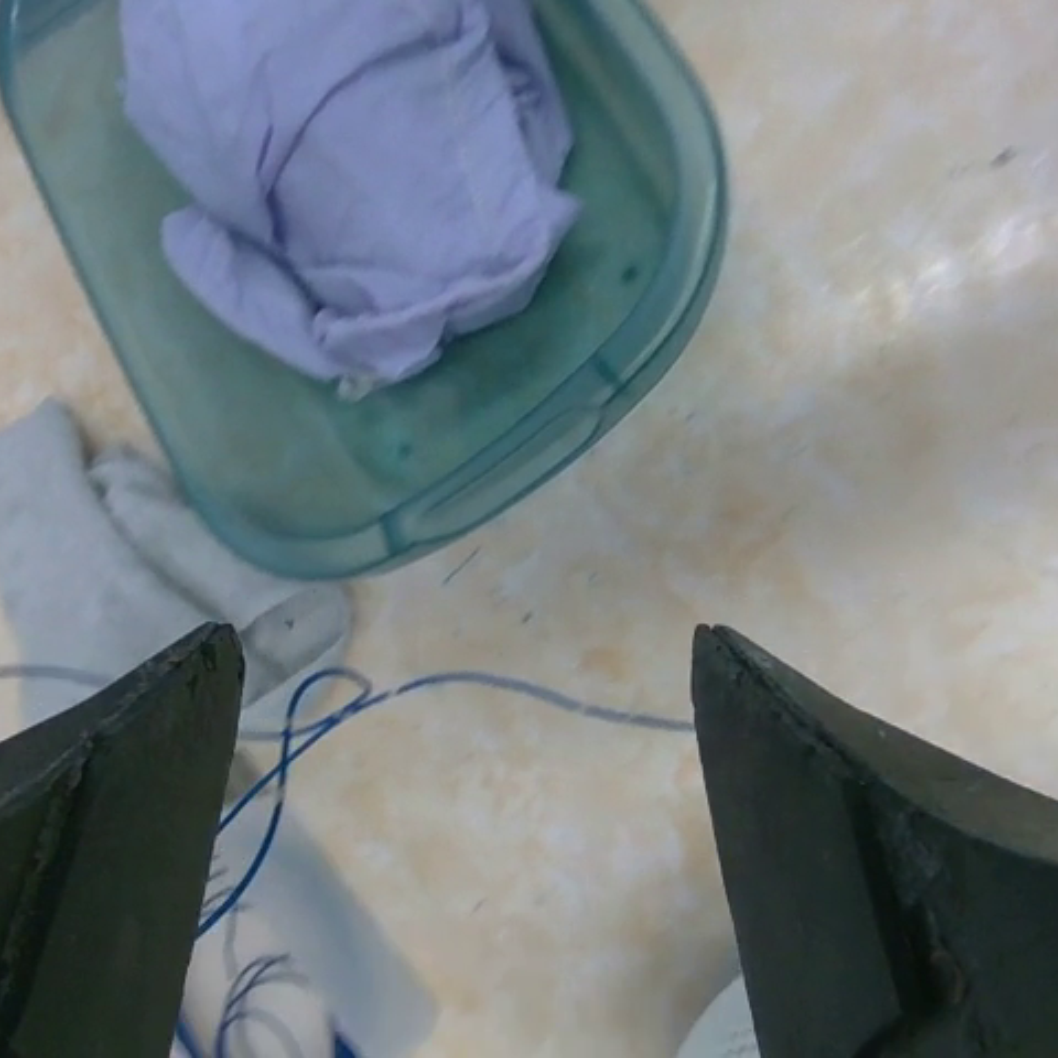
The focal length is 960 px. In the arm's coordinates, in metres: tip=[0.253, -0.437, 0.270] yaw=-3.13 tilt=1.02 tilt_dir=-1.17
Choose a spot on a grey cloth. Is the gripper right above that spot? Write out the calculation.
Grey cloth: at (349, 120)
Spot straight below the gripper: (809, 603)
Offset right in the image ≈ -0.145 m
Offset up in the image ≈ 0.184 m
Image right, in the arm's axes = (cos(yaw), sin(yaw)) = (cos(-3.13), sin(-3.13)) = (-1.000, -0.012)
Image up, in the arm's axes = (-sin(yaw), cos(yaw)) = (0.012, -1.000)
Move = offset right × image right + offset up × image up = -0.145 × (-1.000, -0.012) + 0.184 × (0.012, -1.000) = (0.147, -0.182) m
Goal = tip + move = (0.253, -0.437) + (0.147, -0.182) = (0.400, -0.619) m
Length of the move = √(0.147² + (-0.182)²) = 0.234 m
Lined up (within 0.02 m)? 0.234 ≥ 0.02, so no
